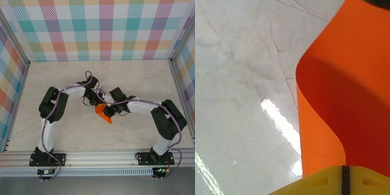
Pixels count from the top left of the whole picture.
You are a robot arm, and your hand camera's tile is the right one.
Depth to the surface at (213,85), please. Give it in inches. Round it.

Its depth is about 7 in.

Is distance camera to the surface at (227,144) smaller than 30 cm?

yes

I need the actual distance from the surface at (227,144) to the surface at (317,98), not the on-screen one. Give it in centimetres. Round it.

6 cm or so.

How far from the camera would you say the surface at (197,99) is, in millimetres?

About 175 mm from the camera.

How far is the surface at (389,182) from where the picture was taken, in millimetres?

About 76 mm from the camera.

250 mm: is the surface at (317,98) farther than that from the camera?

no

